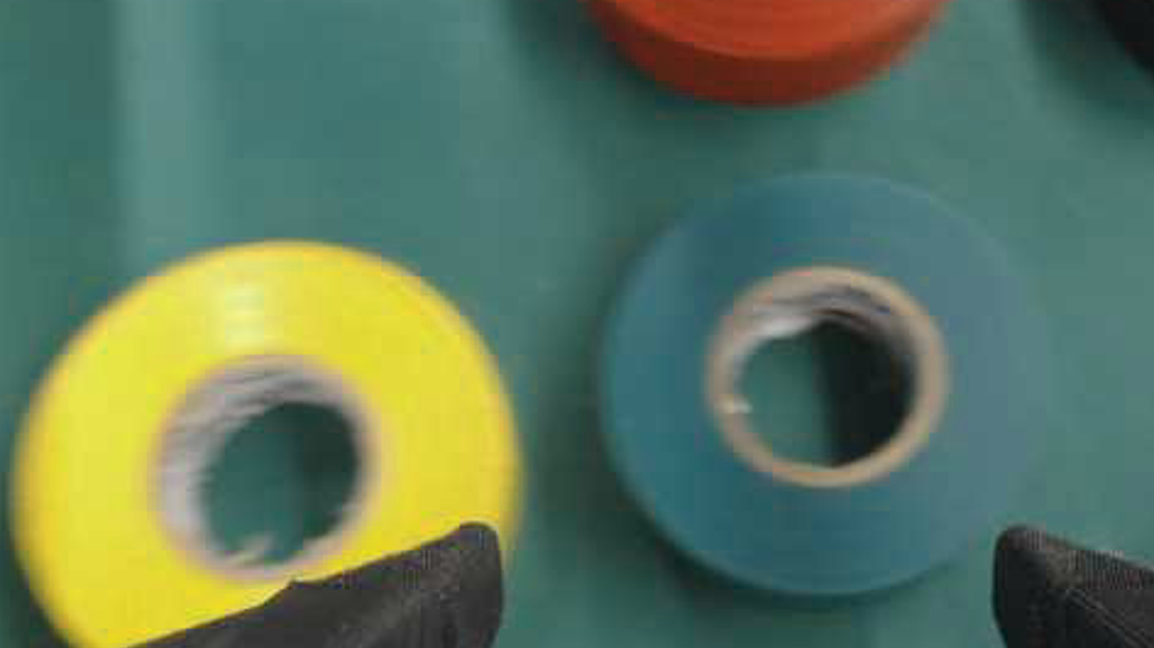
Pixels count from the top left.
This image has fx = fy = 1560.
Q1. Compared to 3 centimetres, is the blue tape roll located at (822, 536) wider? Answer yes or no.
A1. Yes.

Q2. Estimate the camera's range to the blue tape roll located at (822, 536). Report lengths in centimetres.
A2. I'd estimate 24.0 centimetres.

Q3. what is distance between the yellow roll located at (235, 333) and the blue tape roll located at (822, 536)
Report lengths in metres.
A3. About 0.097 metres, straight-line.

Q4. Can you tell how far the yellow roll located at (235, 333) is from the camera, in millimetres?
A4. It's roughly 245 millimetres from the lens.

